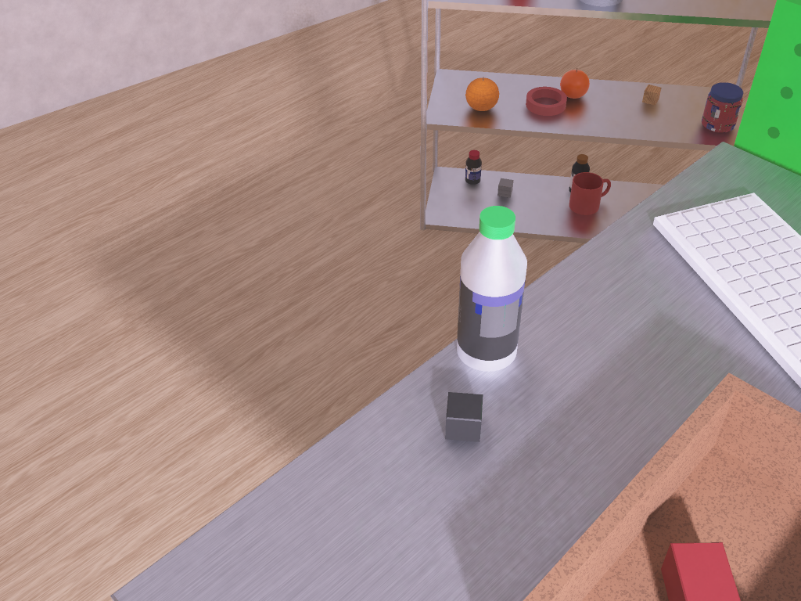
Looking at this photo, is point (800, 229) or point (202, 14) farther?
point (202, 14)

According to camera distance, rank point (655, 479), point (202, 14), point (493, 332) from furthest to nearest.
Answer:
point (202, 14), point (493, 332), point (655, 479)

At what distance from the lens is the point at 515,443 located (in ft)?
2.54

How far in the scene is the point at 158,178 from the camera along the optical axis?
102.56 inches

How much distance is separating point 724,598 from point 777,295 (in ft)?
1.21

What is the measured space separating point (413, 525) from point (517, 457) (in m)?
0.11

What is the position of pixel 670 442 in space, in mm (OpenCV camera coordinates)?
(208, 109, 681)

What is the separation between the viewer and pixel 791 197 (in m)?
1.03

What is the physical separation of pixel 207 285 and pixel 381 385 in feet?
1.85

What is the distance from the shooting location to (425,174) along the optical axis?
2294 millimetres

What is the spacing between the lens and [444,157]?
8.758ft

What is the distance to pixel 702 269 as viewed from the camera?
0.92 metres

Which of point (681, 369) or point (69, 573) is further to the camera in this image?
point (69, 573)

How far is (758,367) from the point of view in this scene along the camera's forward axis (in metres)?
0.84

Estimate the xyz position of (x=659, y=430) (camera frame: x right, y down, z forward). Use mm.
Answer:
(229, 115, 784)

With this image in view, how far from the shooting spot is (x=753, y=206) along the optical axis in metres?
0.99

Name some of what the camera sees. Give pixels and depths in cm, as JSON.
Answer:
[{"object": "block", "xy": [464, 416], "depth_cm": 75.8}]

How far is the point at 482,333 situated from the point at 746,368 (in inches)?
10.10
